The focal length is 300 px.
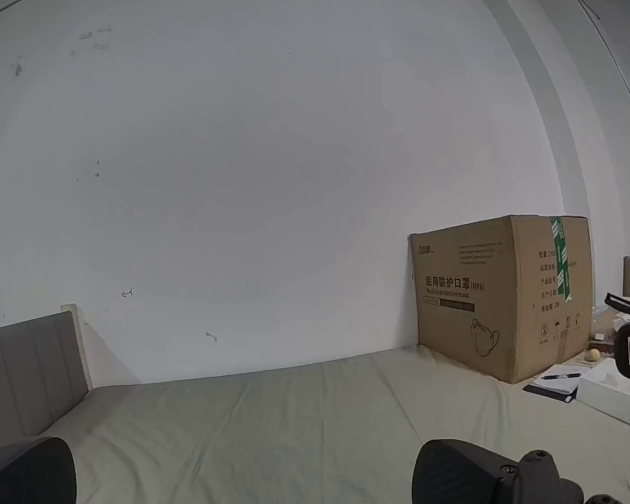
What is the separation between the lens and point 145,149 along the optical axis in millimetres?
1129

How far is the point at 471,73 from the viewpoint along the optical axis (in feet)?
5.110

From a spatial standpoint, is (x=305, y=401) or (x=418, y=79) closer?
(x=305, y=401)

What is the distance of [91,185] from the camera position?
105.9cm

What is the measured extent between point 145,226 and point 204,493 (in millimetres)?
1031

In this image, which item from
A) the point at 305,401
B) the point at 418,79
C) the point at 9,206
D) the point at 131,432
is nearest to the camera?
the point at 131,432

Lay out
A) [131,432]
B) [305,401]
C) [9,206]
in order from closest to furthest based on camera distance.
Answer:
1. [131,432]
2. [305,401]
3. [9,206]

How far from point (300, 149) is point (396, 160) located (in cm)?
45.6

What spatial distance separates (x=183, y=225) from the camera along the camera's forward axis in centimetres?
114.7

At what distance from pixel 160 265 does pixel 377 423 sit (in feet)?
3.228

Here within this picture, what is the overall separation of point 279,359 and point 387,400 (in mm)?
548

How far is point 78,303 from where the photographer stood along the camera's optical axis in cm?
100.6

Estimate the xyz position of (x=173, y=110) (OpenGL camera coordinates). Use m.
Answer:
(-0.590, 0.657, -1.170)

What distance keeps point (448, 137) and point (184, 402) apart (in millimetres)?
1695

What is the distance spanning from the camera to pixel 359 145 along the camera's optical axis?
1.349 m

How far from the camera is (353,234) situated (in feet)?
4.307

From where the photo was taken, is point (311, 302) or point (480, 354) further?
point (311, 302)

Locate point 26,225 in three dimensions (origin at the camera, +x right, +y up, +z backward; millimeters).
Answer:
(-1303, 184, -958)

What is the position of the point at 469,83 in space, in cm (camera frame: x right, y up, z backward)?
(97.1, 101.5, -154.3)

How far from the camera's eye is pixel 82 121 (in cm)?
106.3

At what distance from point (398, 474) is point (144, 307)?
1.088 metres

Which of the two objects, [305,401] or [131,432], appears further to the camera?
[305,401]

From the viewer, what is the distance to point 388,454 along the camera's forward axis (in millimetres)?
527
